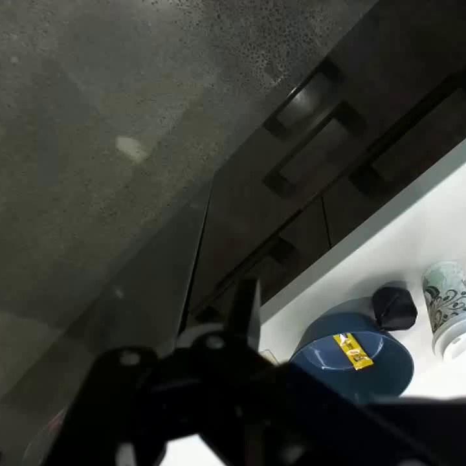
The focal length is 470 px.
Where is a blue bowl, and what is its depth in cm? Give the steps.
Position in the image: (381, 380)
Endpoints: (315, 320), (409, 383)
Apparent size = √((409 - 315)² + (383 - 320)²) = 113 px
Physical size ≈ 15.8 cm
Depth = focal length · physical size / apparent size = 470 · 15.8 / 113 = 65.7 cm
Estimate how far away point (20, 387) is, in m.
1.987
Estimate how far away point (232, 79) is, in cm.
134.2
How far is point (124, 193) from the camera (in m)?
1.544
